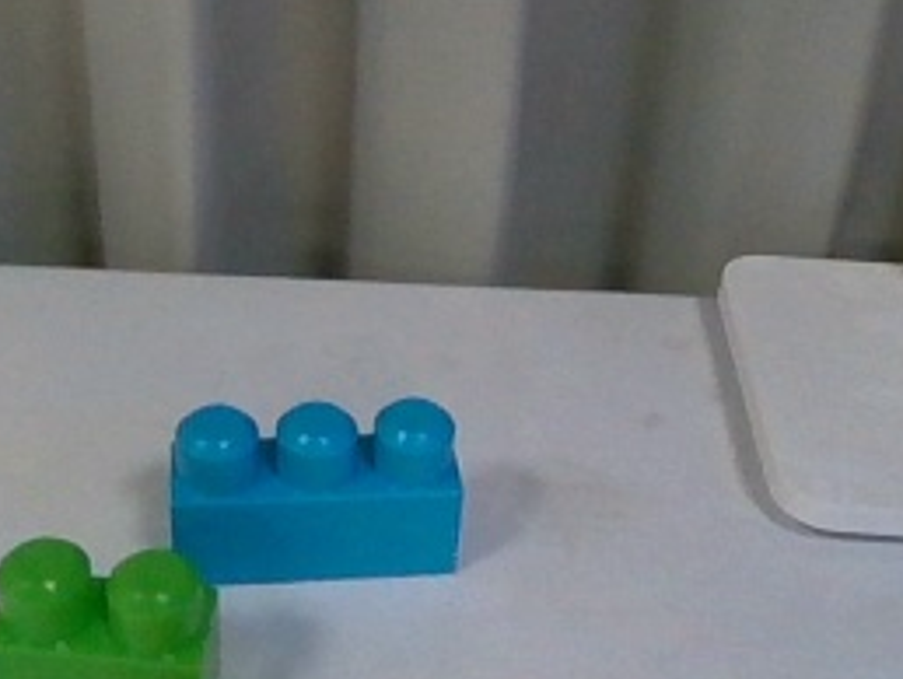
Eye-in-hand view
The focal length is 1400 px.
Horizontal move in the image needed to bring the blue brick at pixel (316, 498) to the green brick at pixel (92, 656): left.
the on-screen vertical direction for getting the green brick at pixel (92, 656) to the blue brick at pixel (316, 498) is up
